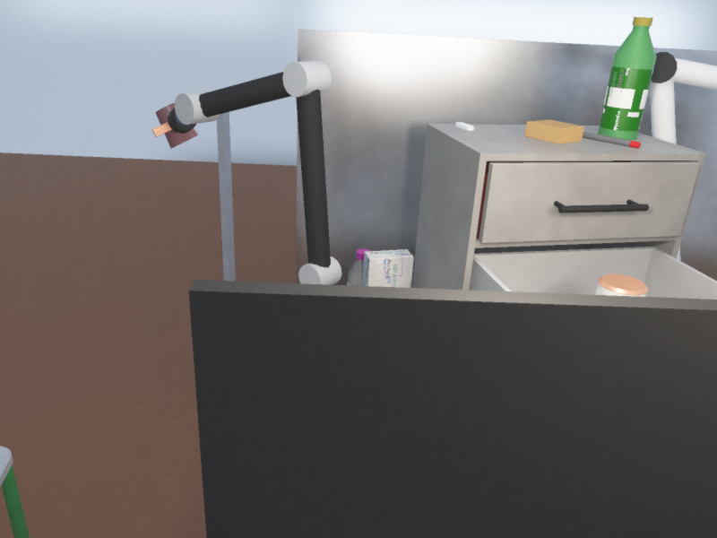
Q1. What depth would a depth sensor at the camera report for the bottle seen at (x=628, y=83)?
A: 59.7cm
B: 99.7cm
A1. B

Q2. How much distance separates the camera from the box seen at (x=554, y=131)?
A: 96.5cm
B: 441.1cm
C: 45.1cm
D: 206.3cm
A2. A

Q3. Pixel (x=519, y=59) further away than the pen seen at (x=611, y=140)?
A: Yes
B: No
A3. A

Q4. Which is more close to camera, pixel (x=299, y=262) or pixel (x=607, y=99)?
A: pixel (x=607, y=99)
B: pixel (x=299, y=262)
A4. A

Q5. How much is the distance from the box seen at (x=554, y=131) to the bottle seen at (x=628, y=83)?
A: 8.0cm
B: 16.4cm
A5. B

